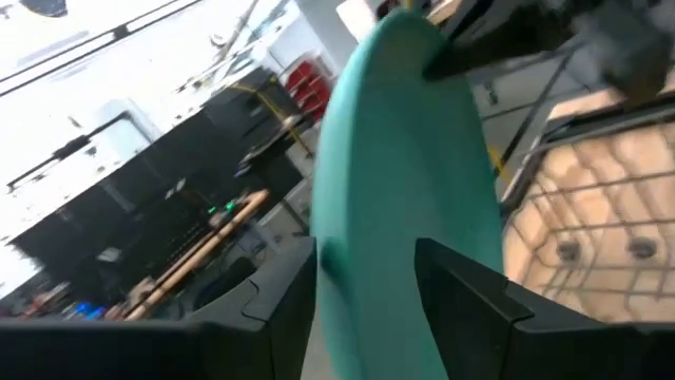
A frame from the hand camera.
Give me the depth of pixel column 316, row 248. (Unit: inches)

Approx. 4.1 in

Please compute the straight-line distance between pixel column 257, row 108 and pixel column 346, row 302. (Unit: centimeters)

Approx. 288.9 cm

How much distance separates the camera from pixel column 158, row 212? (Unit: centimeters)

Approx. 222.2 cm

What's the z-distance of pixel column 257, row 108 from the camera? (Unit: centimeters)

Approx. 281.0 cm

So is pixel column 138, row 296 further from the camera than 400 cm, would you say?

No

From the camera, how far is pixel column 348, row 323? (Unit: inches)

Approx. 4.0 in

